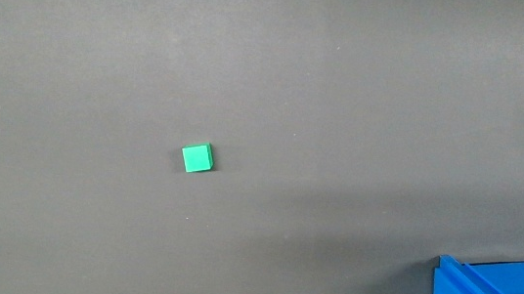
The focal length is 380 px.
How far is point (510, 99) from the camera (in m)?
0.547
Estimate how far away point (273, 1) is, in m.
0.527
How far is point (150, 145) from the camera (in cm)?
58.0
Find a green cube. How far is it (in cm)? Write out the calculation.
Pixel: (198, 154)
Edge pixels: (184, 159), (211, 156)
Apparent size = √((211 - 184)² + (159 - 156)²) = 27 px
Real size ≈ 4.1 cm
Distance = focal length · real size / apparent size = 380 · 4.1 / 27 = 57.7 cm
